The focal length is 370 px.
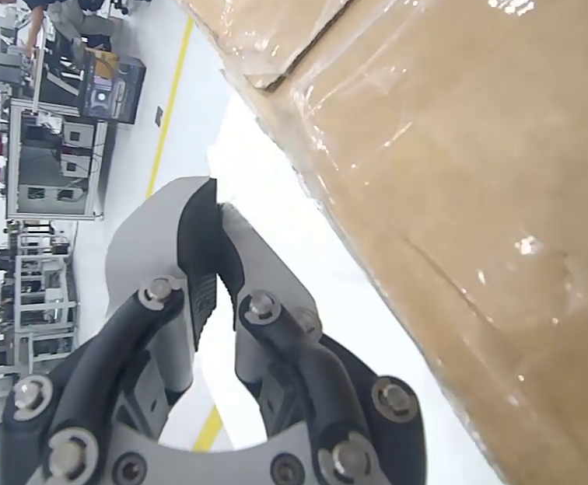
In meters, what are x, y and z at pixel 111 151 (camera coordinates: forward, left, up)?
(3.228, 1.710, 0.854)

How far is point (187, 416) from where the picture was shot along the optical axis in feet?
6.63

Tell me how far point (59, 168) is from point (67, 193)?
25.4 cm

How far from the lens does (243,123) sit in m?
0.47

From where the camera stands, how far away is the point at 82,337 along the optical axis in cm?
421.8

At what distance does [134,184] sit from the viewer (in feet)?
8.88

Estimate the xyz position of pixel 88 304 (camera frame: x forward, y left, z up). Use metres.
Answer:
(4.025, 2.376, -0.749)

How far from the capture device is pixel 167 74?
7.219 ft

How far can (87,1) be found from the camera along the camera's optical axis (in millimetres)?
2581

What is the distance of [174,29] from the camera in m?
2.12

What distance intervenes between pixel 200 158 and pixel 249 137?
59.75 inches

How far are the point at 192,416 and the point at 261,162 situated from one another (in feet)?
6.27

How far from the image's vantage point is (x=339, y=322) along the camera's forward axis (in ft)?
1.19

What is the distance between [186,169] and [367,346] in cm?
185.2

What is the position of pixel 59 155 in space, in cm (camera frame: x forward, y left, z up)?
(302.1, 213.7, 79.6)

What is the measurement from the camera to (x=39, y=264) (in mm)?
4911

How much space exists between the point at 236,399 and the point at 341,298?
0.25 metres
